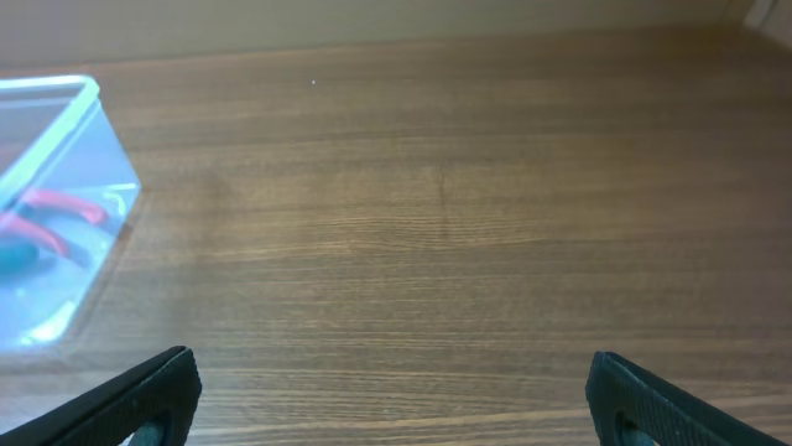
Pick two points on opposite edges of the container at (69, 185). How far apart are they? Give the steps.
Actual span ≈ 17.9 cm
Edge pixels: (69, 76), (69, 321)
Apparent span = 321 - 76 = 245 px
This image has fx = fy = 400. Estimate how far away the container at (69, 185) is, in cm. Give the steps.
Distance = focal length × actual span / apparent span = 400 × 17.9 / 245 = 29.2 cm
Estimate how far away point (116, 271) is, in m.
0.293
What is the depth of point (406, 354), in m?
0.240
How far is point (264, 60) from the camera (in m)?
0.544
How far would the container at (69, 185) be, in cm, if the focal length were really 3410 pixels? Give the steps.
Distance = focal length × actual span / apparent span = 3410 × 17.9 / 245 = 249.1 cm
